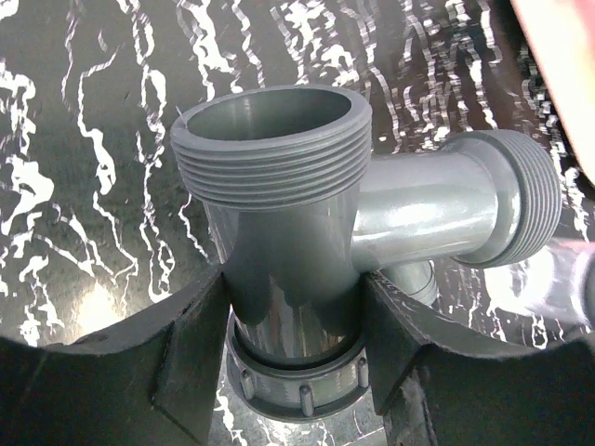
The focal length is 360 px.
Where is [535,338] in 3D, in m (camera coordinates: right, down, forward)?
(0.288, 0.137, 0.437)

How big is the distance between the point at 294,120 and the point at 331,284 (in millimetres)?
61

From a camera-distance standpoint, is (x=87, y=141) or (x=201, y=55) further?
(x=201, y=55)

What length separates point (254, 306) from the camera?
11.6cm

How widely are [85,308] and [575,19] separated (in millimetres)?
656

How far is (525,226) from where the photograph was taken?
12.8 cm

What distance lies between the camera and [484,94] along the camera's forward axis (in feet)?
1.46

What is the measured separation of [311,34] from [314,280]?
0.34 meters

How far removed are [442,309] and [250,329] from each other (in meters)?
0.33

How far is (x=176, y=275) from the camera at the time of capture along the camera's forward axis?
30.8 centimetres

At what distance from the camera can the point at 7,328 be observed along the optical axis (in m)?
0.27

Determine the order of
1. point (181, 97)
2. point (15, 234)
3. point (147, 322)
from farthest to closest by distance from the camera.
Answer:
point (181, 97)
point (15, 234)
point (147, 322)

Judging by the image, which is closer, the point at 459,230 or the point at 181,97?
the point at 459,230

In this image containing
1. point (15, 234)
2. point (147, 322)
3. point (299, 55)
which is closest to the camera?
point (147, 322)

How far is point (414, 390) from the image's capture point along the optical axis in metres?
0.08

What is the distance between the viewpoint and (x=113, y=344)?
0.223ft

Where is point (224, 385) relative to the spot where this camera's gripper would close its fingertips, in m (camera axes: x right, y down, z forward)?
(-0.063, 0.118, 0.164)

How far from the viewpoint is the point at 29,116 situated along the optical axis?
0.926ft

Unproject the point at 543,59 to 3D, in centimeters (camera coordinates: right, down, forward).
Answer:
(31.1, -21.3, 45.6)

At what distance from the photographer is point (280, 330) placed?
4.62 inches

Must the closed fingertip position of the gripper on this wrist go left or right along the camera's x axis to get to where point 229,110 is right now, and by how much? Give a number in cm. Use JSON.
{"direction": "left", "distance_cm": 2.2}

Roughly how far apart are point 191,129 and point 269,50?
28.3 cm

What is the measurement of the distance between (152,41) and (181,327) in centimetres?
31.6

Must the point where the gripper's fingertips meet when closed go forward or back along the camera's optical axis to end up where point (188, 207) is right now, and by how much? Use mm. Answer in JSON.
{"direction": "forward", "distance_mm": 167}

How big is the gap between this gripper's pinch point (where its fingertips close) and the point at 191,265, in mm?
187

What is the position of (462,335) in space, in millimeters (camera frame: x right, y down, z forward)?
(35, 24, 78)
